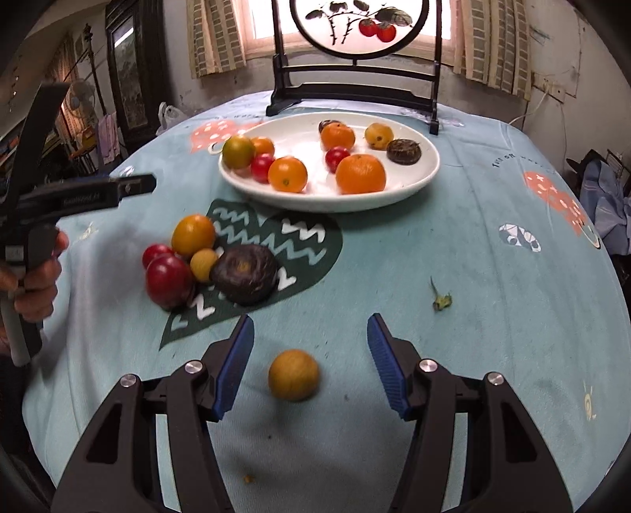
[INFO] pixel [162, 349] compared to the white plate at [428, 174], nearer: pixel [162, 349]
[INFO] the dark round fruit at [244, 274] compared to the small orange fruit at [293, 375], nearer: small orange fruit
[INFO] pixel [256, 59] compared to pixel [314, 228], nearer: pixel [314, 228]
